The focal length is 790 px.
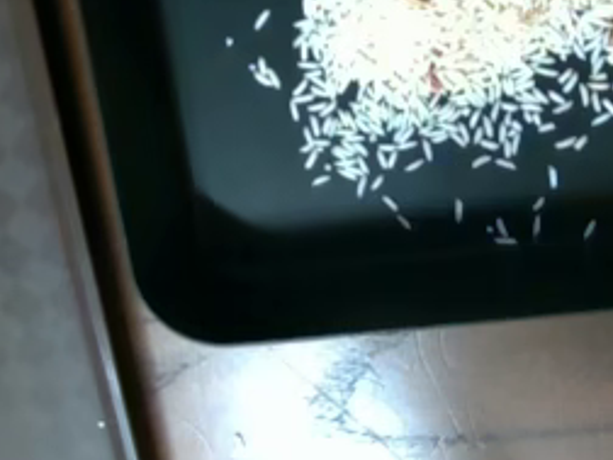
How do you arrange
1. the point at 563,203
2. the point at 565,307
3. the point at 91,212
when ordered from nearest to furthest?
the point at 565,307 < the point at 563,203 < the point at 91,212

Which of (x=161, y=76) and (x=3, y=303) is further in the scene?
(x=3, y=303)

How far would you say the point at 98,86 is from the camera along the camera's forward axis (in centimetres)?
22.7

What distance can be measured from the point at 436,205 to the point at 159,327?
10.5cm

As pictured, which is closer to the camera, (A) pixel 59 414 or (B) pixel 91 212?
(B) pixel 91 212

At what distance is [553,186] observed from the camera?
246mm

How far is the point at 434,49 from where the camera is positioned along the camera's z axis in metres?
0.24

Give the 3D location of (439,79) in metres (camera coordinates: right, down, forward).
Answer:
(0.041, -0.046, 0.240)

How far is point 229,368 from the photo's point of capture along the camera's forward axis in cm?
28.0

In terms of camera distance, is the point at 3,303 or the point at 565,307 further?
the point at 3,303

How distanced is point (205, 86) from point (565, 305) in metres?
0.13

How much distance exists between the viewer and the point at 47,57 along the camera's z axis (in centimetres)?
25.7

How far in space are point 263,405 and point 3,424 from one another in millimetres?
96

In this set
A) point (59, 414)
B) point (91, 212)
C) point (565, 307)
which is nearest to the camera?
point (565, 307)

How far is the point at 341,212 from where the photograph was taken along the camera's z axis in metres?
0.26

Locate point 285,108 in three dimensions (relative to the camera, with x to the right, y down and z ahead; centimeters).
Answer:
(-0.6, -3.8, 25.0)

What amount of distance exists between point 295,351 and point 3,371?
0.10 meters

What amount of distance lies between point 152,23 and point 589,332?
0.17m

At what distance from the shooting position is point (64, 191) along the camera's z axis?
26.6 cm

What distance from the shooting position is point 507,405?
0.887 ft

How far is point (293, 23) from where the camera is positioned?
0.24m

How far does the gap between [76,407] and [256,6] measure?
15.5 centimetres

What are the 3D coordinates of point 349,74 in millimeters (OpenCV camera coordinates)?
(14, -48, 243)
